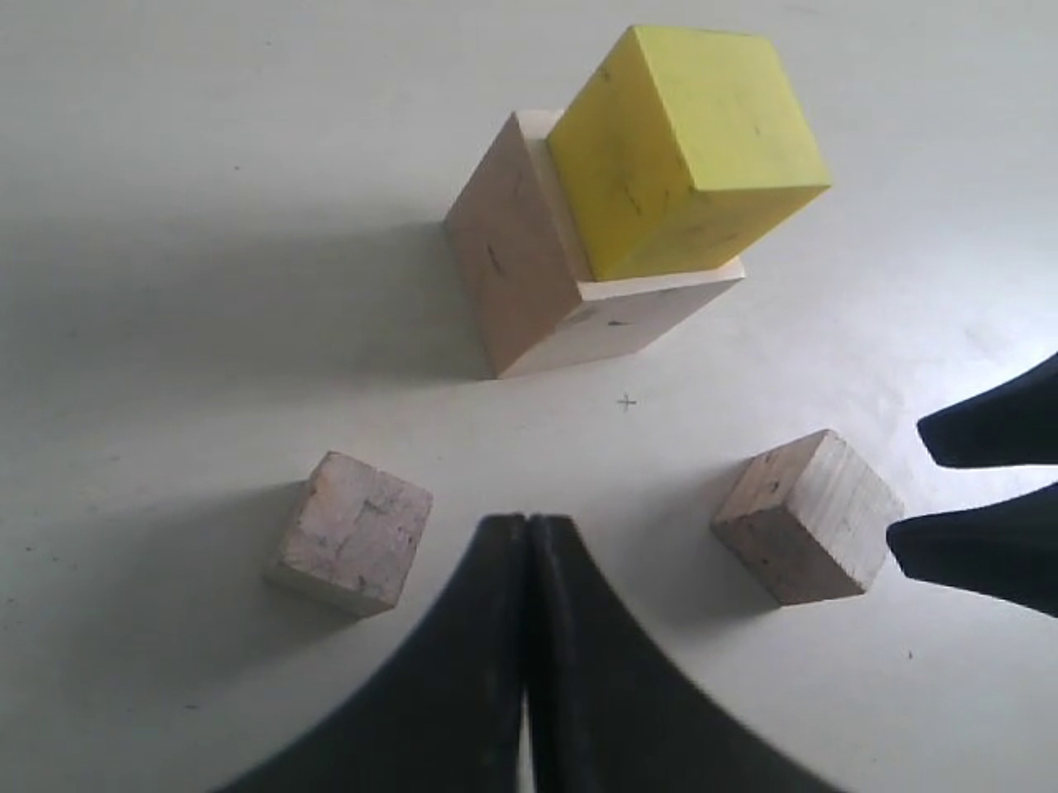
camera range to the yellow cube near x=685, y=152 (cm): 24.1
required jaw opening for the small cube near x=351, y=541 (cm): 3.9
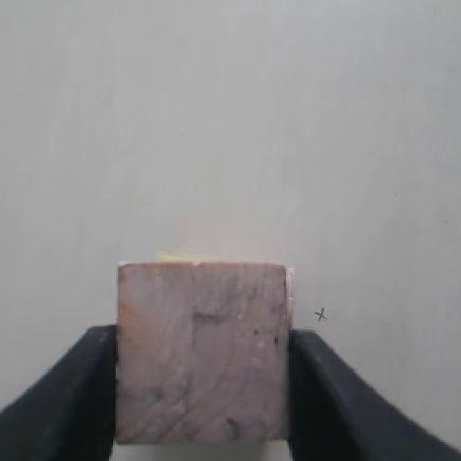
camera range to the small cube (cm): 11.6
